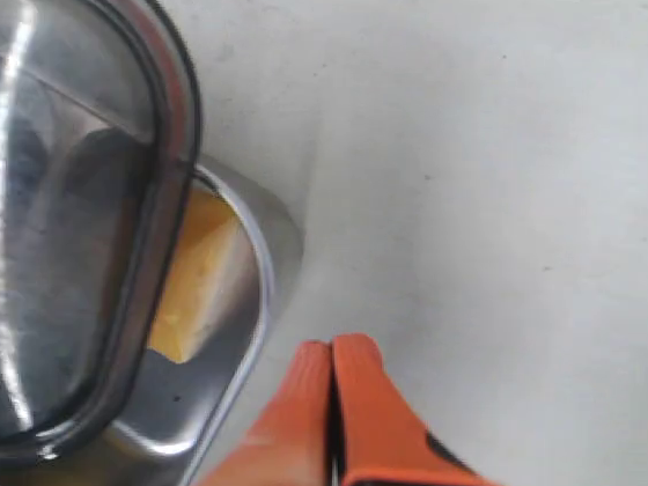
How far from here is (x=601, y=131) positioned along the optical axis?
0.587 feet

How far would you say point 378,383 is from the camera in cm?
9.5

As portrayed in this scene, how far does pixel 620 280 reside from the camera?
0.185 m

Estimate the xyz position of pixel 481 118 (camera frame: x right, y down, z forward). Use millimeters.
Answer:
(53, -41, 189)

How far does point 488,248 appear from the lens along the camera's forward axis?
0.195 metres

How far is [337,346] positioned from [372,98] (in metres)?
0.114

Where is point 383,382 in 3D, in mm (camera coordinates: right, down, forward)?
(10, 23, 95)

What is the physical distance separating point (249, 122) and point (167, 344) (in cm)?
9.2

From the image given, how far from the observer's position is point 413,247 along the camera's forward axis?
0.203m

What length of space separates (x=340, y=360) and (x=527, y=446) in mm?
131

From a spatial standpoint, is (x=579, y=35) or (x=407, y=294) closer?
(x=579, y=35)

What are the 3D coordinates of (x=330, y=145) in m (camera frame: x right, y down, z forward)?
(0.002, -0.035, 0.206)

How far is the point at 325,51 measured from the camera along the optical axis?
0.201 metres

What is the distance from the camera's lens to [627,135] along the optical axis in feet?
0.580

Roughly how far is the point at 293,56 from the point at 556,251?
114 mm

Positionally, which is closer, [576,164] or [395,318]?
[576,164]

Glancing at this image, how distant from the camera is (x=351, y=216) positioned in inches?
8.17

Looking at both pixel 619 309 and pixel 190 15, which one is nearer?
pixel 619 309

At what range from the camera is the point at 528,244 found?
7.52 inches

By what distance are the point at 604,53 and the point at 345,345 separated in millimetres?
131
